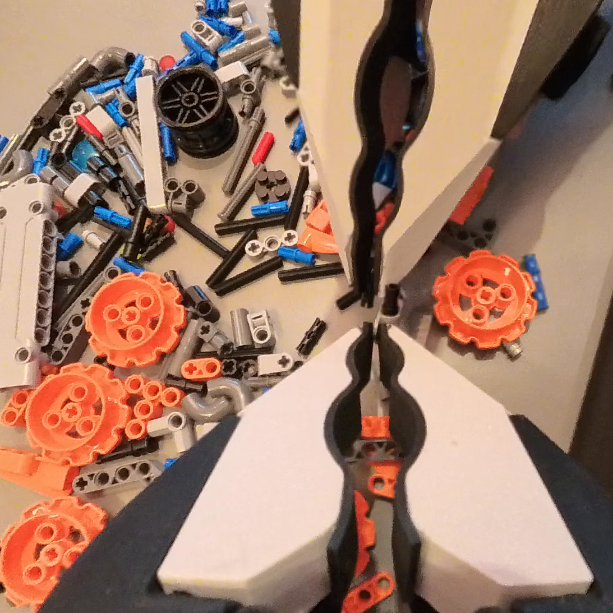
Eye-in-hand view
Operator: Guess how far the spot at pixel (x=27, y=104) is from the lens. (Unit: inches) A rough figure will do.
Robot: Estimated at 10 inches.
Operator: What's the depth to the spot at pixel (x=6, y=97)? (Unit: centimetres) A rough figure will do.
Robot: It's 27 centimetres away.
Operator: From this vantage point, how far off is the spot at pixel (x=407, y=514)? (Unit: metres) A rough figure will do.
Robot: 0.07 metres or so.
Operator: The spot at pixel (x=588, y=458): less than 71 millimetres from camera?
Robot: no
